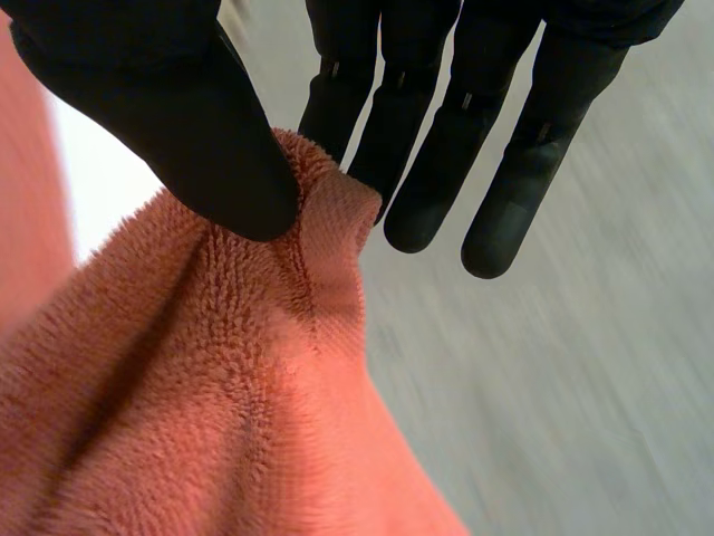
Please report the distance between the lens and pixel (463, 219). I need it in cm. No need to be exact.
60
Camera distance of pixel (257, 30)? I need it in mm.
796
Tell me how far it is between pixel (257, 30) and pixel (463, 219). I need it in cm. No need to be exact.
53
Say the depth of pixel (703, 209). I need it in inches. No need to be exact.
19
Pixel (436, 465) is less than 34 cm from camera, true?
No
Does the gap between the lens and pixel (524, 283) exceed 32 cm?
Yes
